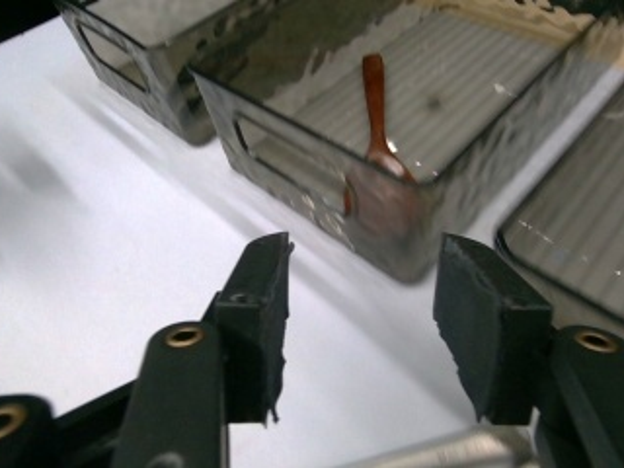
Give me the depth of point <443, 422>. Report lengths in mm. About 175 mm.
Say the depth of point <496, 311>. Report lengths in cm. About 7.0 cm.
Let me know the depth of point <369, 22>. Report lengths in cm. About 31.7 cm.
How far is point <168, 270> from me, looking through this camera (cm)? About 24.2 cm.
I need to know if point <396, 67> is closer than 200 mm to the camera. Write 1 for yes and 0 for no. 0
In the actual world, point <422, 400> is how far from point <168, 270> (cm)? About 15.1 cm.
